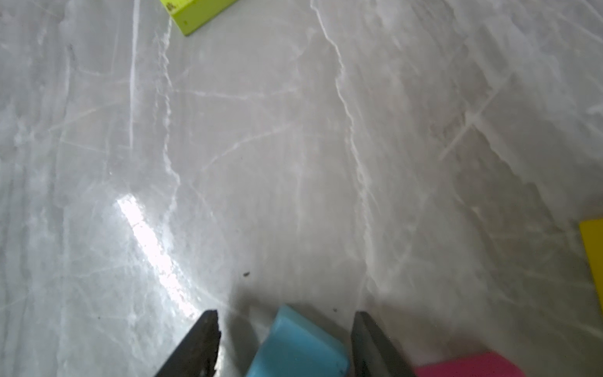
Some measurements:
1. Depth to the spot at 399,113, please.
118 millimeters
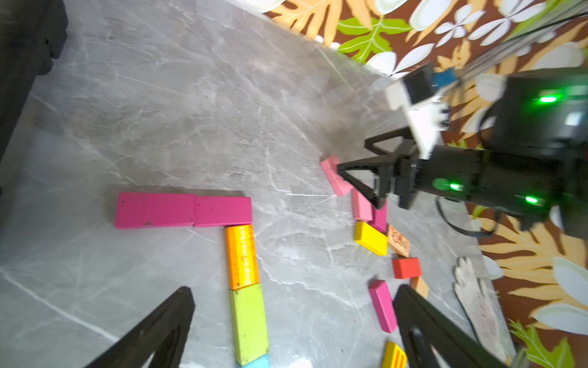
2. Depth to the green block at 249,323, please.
202 millimeters
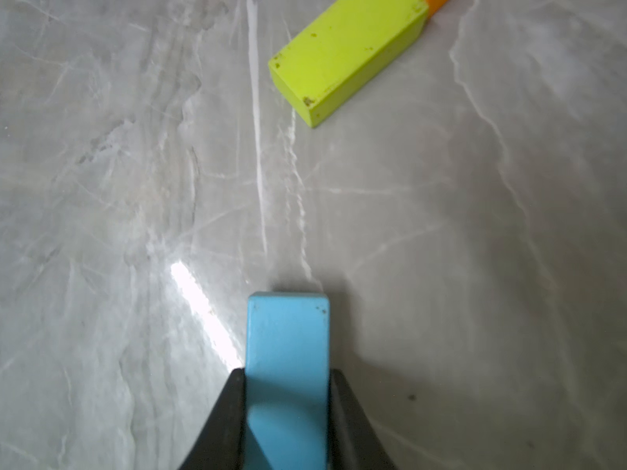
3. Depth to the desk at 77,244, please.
123 millimeters
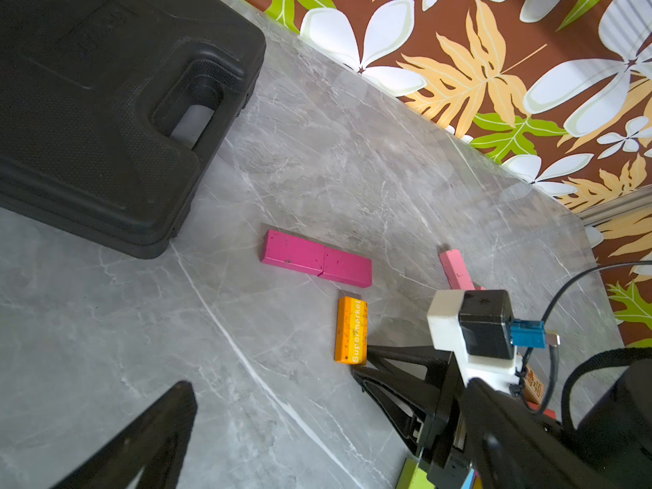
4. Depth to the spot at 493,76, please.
461 millimeters
